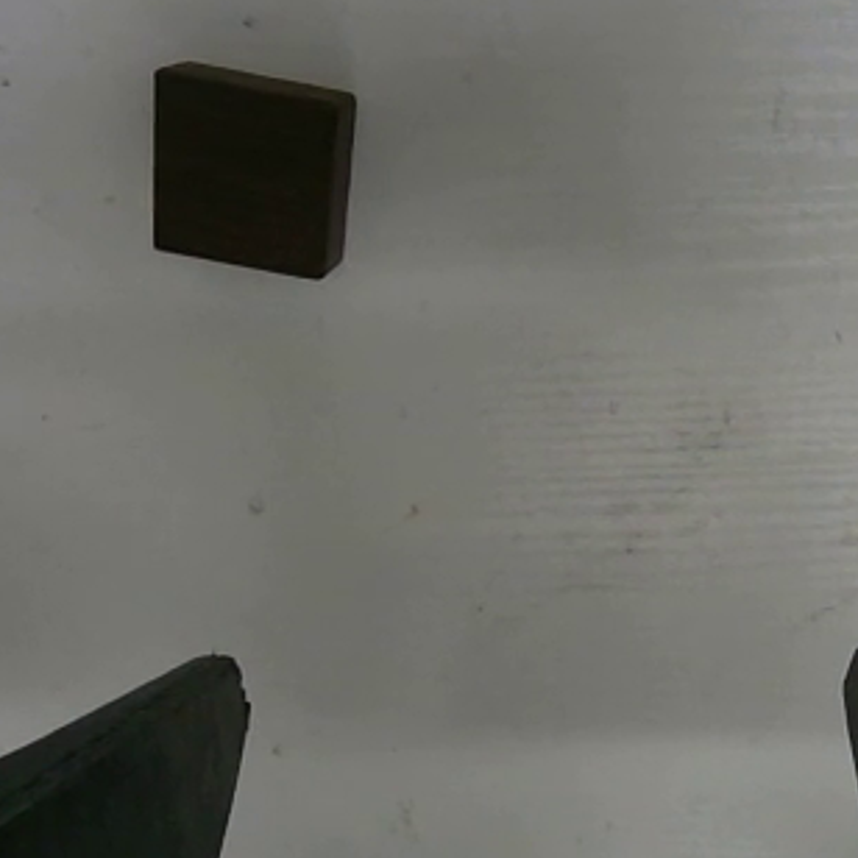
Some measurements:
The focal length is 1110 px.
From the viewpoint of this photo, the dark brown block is 7 inches away.
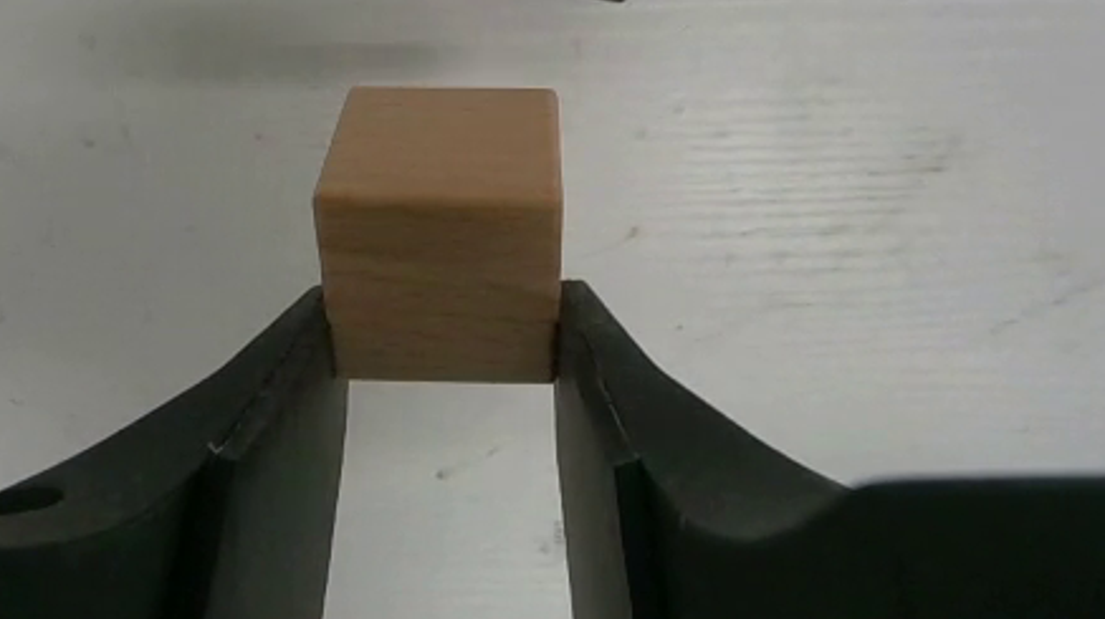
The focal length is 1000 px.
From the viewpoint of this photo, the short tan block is 5 inches away.
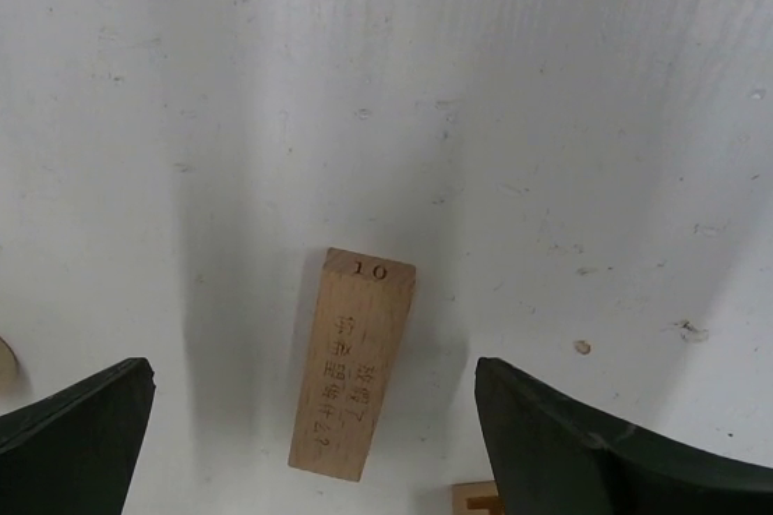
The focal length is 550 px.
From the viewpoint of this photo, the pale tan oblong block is 6 inches away.
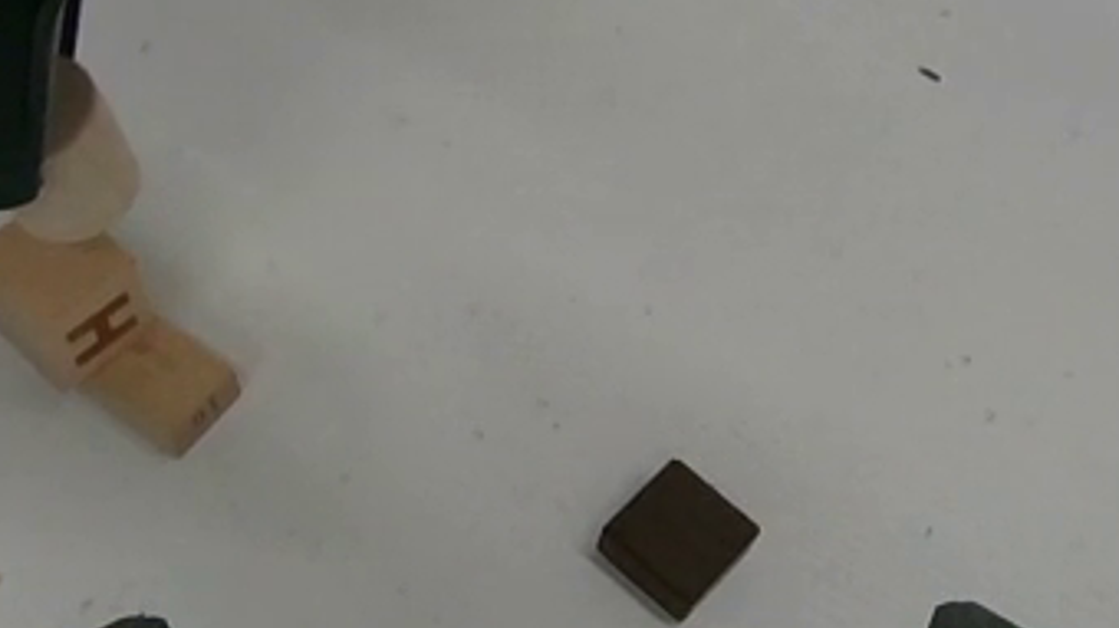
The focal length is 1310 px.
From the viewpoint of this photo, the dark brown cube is 13 inches away.
